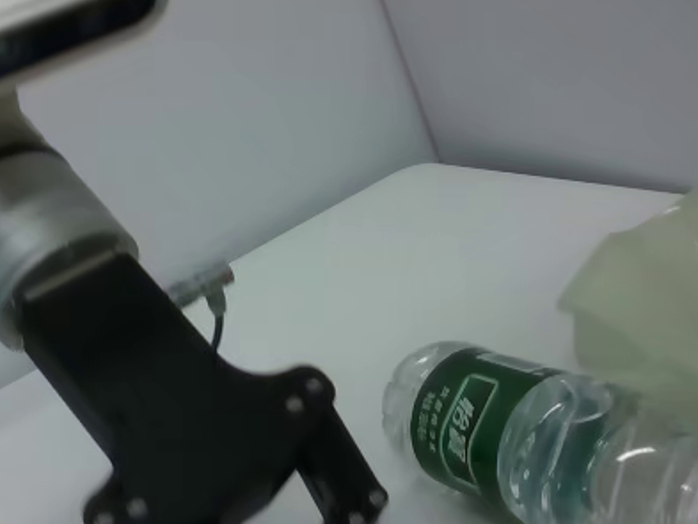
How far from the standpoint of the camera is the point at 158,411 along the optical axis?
324mm

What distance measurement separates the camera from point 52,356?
331 mm

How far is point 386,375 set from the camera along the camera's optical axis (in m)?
0.589

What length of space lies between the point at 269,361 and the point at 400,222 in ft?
0.638

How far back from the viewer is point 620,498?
1.168 feet

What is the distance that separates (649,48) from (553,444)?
33.8cm

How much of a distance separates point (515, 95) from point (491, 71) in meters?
0.029

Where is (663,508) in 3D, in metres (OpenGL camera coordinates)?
(0.099, -0.078, -0.348)

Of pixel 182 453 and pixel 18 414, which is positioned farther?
pixel 18 414

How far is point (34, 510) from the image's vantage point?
593 millimetres

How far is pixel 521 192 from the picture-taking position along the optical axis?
0.775m

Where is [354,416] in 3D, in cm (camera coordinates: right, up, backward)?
(0.3, -8.1, -56.0)

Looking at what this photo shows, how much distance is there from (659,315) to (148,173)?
1.564 feet

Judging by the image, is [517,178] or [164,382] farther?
[517,178]

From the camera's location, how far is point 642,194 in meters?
0.693

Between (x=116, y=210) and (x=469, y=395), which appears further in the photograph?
(x=116, y=210)

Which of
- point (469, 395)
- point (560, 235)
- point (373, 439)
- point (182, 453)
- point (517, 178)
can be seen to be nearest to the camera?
point (182, 453)

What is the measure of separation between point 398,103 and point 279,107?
11.0 centimetres

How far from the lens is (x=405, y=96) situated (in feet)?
3.070

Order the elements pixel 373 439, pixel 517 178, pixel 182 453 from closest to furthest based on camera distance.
1. pixel 182 453
2. pixel 373 439
3. pixel 517 178

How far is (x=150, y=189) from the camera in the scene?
33.54 inches

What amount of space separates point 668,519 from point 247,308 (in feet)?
1.495

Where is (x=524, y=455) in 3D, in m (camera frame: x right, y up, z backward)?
(0.061, -0.068, -0.380)
